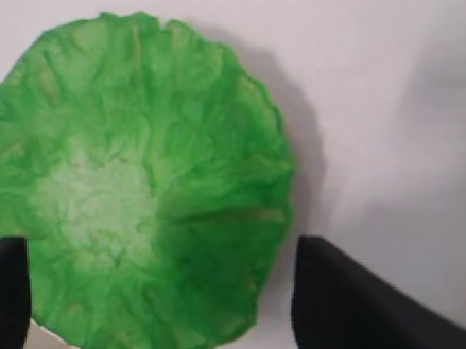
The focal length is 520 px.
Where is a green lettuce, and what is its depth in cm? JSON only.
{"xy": [132, 151], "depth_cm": 17.1}
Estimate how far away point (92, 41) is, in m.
0.169
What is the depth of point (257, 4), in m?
0.168
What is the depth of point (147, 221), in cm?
17.3
